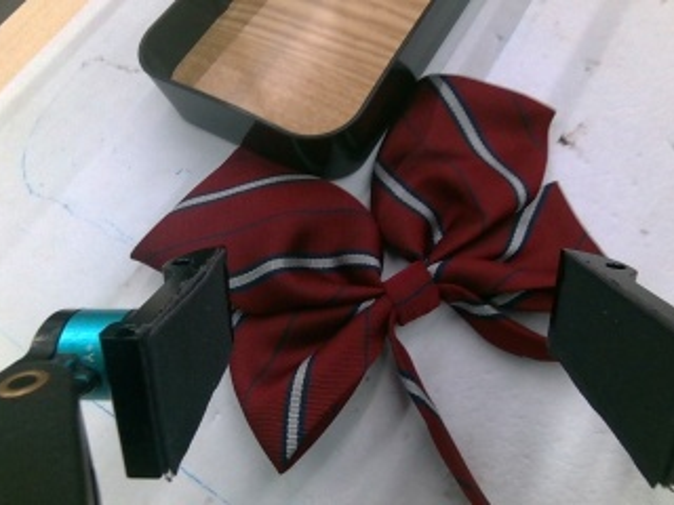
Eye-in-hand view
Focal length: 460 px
Prompt: From where this photo was taken, how far away is the surface at x=300, y=291 in centimeters? Round it. Don't use digits.
Response: fifteen centimetres

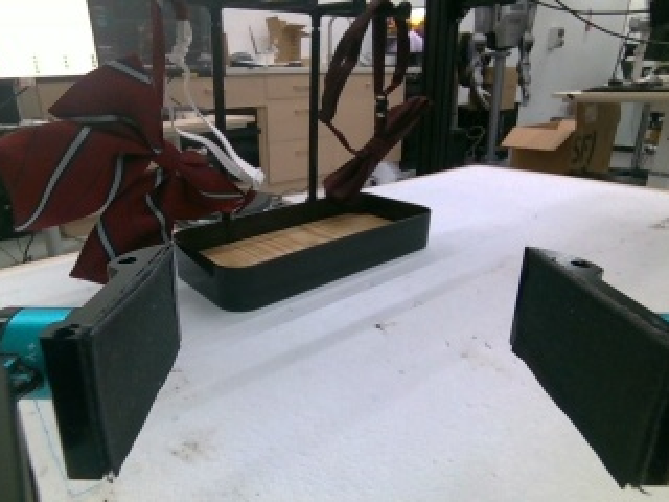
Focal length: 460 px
Prompt: From where this photo was taken, how far away is the surface at x=412, y=413 in centimeters? Round it. Don't use digits.
Response: twenty centimetres

